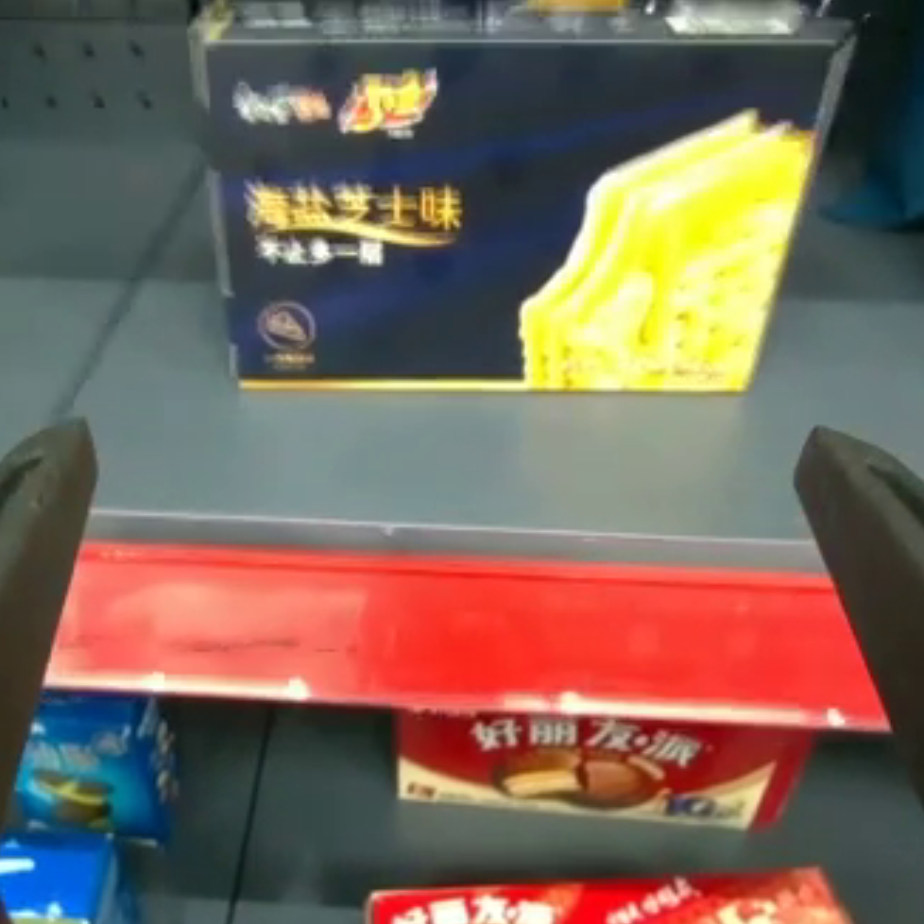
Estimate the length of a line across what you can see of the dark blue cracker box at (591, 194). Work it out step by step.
Actual span ≈ 17.3 cm
Edges: (213, 194), (806, 194)
Apparent span = 806 − 213 = 593 px
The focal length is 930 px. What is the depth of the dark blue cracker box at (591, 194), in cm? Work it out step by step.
Depth = focal length × actual span / apparent span = 930 × 17.3 / 593 = 27.1 cm
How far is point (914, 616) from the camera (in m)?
0.10
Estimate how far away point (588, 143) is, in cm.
26.5
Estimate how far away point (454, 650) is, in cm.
25.8
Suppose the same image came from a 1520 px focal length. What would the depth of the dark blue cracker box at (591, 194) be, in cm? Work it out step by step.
Depth = focal length × actual span / apparent span = 1520 × 17.3 / 593 = 44.3 cm
